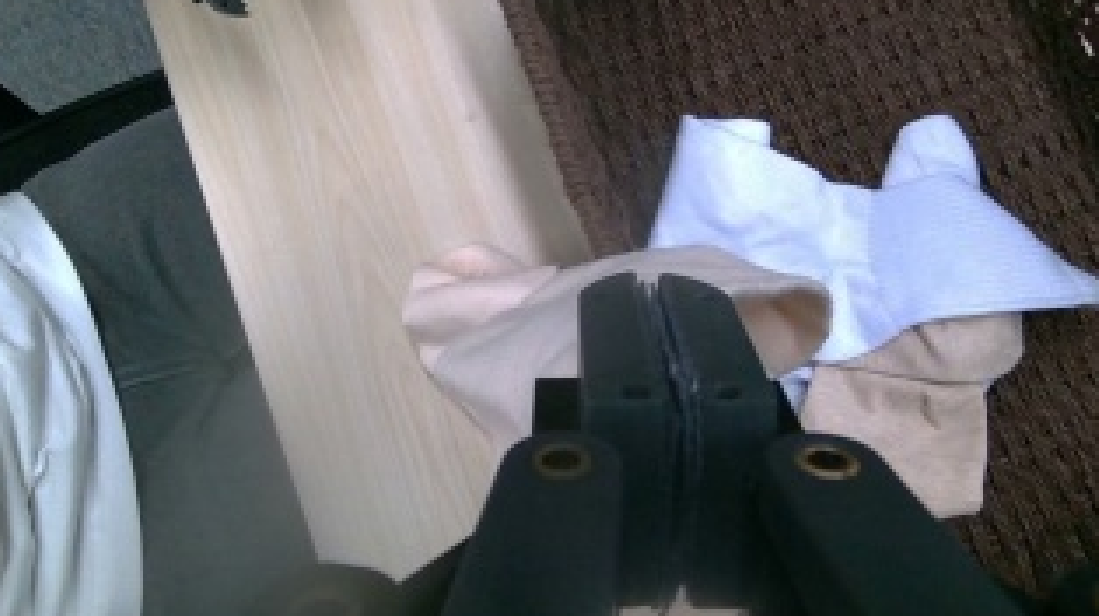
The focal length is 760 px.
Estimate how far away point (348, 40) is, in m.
0.412
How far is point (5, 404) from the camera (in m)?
0.397
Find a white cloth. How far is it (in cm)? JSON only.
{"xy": [918, 250], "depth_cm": 34.5}
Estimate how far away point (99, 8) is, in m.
1.136
